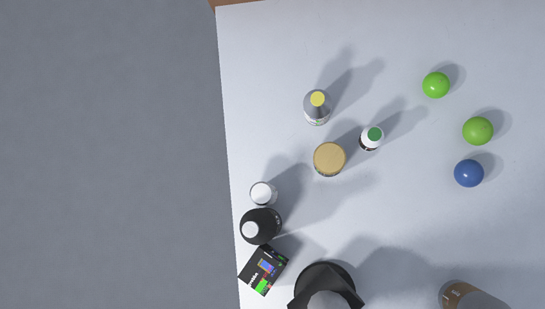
| range to the can at pixel [329, 159] | 1.10 m |
| depth reading for the spot at [40, 63] | 2.30 m |
| range to the bottle at pixel [260, 225] | 0.96 m |
| the spot at [427, 82] z-depth | 1.16 m |
| direct distance the bottle at pixel [260, 225]–the can at pixel [329, 159] | 0.24 m |
| estimated 3D distance, the spot at [427, 82] to the spot at [442, 96] | 0.05 m |
| dist the spot at [40, 63] to the spot at [447, 236] | 1.97 m |
